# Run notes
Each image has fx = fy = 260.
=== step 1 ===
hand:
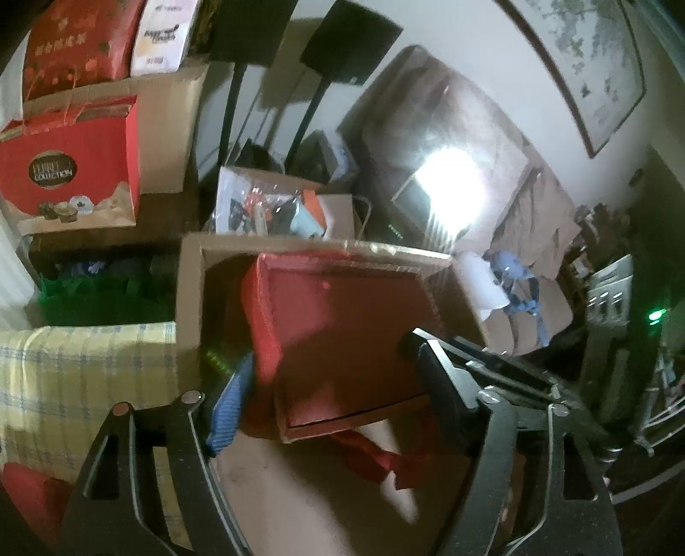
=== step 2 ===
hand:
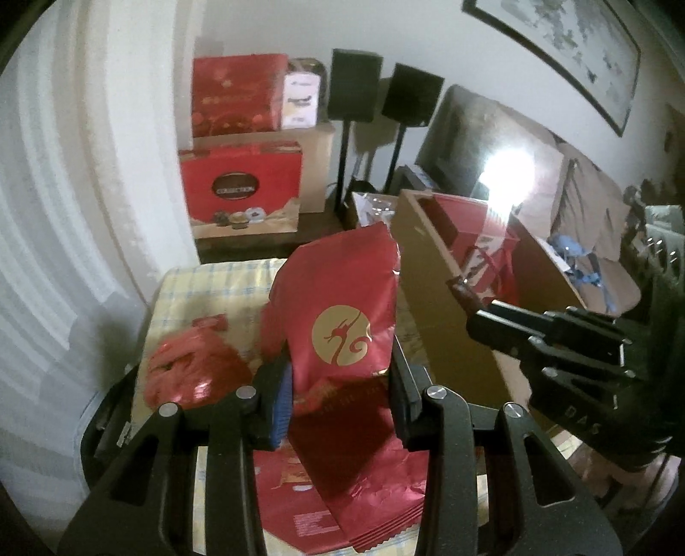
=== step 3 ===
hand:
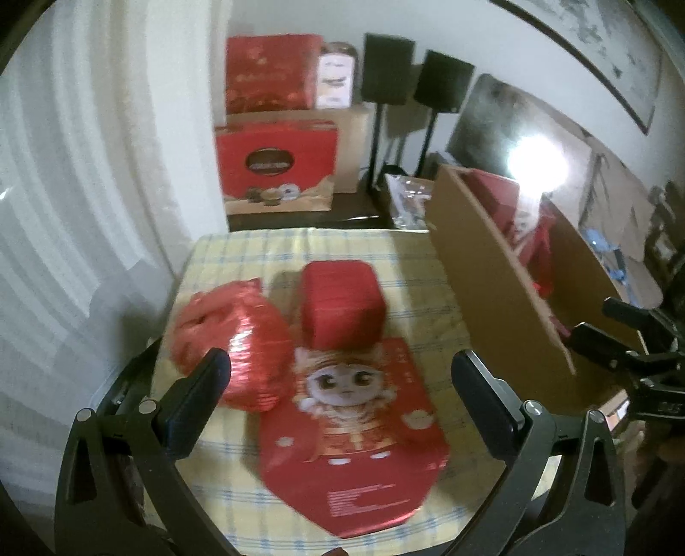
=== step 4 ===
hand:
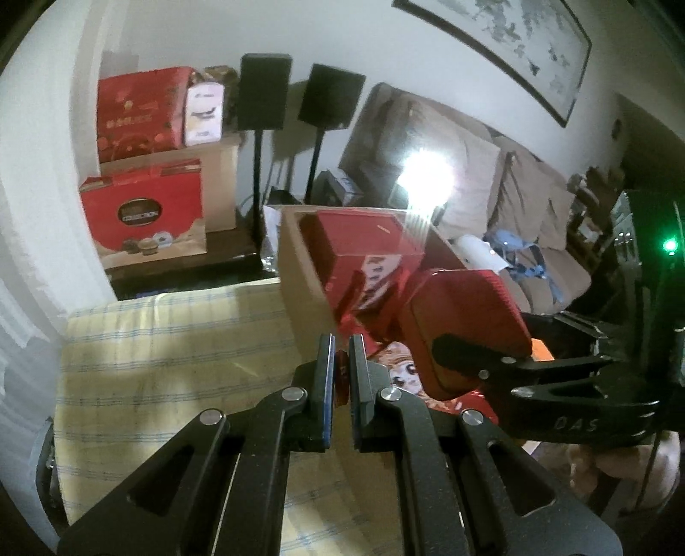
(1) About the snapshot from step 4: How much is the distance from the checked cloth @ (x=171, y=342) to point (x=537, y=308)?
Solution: Approximately 122.1 cm
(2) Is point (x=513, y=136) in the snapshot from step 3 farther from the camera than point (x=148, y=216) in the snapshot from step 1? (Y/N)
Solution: Y
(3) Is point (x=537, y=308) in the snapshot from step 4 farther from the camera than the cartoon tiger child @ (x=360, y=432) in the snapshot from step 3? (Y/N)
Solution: Y
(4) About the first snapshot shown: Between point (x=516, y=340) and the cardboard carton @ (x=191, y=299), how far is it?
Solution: Approximately 104.9 cm
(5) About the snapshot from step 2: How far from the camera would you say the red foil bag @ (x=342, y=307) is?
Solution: Approximately 10.4 cm
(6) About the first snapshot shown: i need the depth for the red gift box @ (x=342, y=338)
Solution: Approximately 13.2 cm
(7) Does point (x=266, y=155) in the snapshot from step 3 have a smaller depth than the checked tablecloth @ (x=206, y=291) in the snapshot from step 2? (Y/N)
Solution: N
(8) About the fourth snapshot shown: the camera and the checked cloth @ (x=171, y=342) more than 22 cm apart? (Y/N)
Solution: Y
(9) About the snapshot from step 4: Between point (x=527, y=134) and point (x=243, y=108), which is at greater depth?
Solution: Point (x=527, y=134)
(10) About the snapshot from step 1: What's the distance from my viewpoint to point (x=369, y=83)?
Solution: Approximately 71.0 cm
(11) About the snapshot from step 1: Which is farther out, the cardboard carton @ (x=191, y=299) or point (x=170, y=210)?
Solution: Point (x=170, y=210)
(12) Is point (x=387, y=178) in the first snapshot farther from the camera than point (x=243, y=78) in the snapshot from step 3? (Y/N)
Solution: Y
